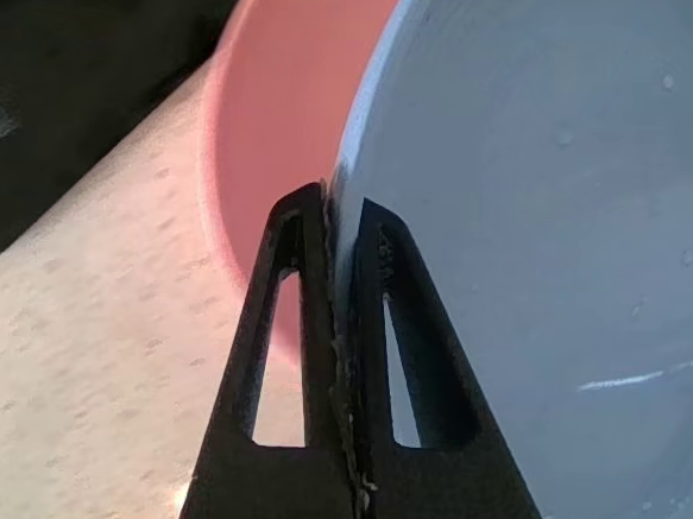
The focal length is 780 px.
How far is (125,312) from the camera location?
0.939 feet

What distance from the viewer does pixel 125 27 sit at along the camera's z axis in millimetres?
245

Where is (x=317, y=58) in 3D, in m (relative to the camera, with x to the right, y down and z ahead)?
(-0.010, -0.063, 0.243)

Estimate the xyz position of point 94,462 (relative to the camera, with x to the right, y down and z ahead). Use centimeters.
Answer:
(-10.5, 8.5, 31.1)

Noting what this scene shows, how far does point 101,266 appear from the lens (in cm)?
27.8

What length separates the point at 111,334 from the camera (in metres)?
0.29

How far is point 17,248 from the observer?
272 mm

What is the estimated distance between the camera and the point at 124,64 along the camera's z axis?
0.25 meters

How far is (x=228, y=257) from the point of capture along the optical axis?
25.5 centimetres

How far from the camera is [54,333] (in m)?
0.29

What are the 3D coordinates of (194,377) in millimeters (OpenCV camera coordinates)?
(-61, 46, 300)

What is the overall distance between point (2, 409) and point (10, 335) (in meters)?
0.03

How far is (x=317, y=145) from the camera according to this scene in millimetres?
257

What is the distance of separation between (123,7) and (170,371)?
0.14 metres
